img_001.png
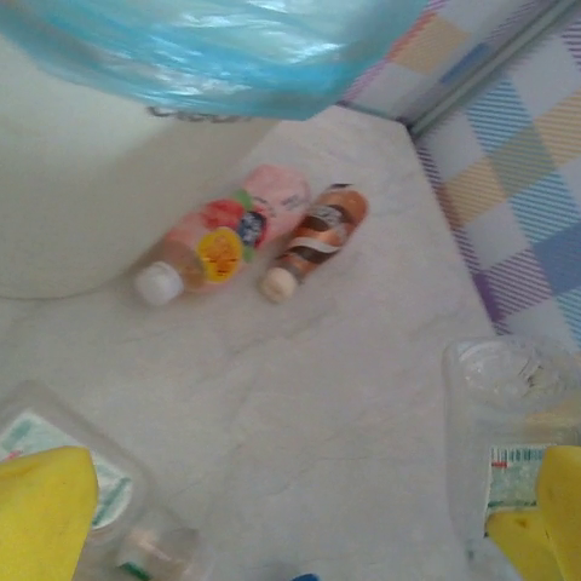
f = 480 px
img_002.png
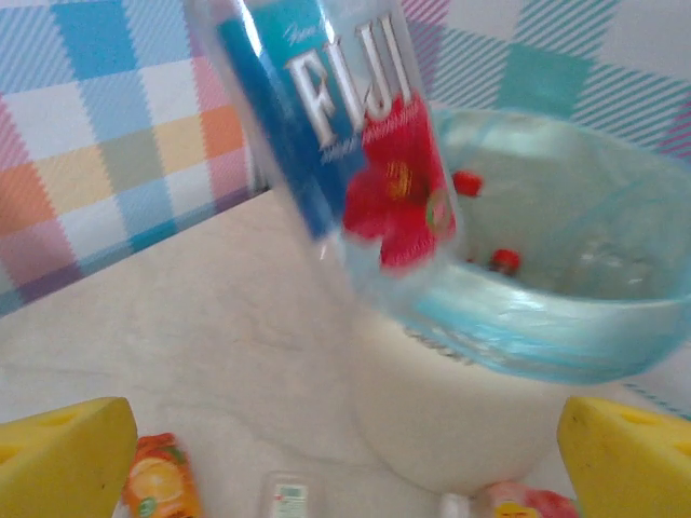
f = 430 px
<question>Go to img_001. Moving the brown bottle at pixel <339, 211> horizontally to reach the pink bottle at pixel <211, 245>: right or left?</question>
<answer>left</answer>
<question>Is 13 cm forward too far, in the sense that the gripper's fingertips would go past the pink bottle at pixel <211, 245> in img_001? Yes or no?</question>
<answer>no</answer>
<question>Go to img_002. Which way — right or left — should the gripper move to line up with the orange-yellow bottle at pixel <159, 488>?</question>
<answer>left</answer>
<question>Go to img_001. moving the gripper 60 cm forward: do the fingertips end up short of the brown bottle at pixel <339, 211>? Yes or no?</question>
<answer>no</answer>
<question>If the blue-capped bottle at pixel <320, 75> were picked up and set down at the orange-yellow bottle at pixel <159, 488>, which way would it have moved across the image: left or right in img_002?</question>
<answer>left</answer>
